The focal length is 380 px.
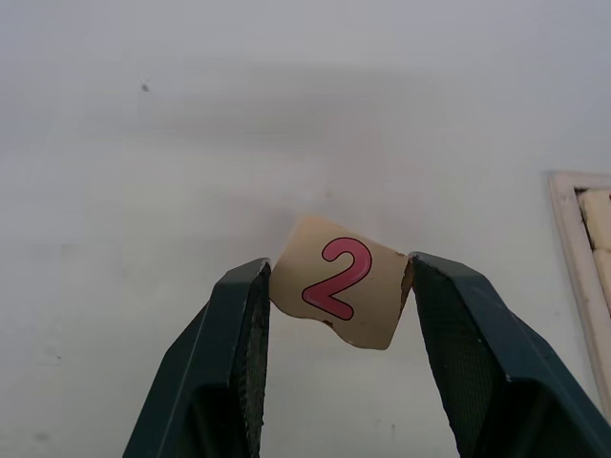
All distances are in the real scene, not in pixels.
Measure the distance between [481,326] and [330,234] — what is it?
0.046m

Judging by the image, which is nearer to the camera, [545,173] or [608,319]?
[608,319]

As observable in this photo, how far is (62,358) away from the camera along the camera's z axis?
11.7cm

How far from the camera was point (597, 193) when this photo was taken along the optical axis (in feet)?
0.524

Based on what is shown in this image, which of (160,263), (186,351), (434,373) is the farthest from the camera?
(160,263)

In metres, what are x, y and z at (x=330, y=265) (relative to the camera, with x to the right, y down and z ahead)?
(0.007, 0.010, 0.098)

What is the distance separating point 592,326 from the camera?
137 mm

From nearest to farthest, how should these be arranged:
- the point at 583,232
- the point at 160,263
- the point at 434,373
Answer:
the point at 434,373 → the point at 160,263 → the point at 583,232

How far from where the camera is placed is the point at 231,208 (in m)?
0.143

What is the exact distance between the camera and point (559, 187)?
0.162 m

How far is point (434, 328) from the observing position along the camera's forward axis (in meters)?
0.083

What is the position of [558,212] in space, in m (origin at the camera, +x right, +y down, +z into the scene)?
(0.107, -0.007, 0.157)

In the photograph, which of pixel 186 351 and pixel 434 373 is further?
pixel 434 373

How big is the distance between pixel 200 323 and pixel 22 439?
86mm

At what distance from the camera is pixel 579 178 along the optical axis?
16.4 cm

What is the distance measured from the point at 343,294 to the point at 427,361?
0.099 feet

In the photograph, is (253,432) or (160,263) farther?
(160,263)

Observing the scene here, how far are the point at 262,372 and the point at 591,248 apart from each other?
0.477 ft

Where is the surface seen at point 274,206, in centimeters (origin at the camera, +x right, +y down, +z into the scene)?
(-1.2, -0.9, 14.5)

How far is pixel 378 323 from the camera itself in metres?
0.096

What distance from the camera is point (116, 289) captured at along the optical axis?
127 millimetres

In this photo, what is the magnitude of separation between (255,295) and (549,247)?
13.2 cm
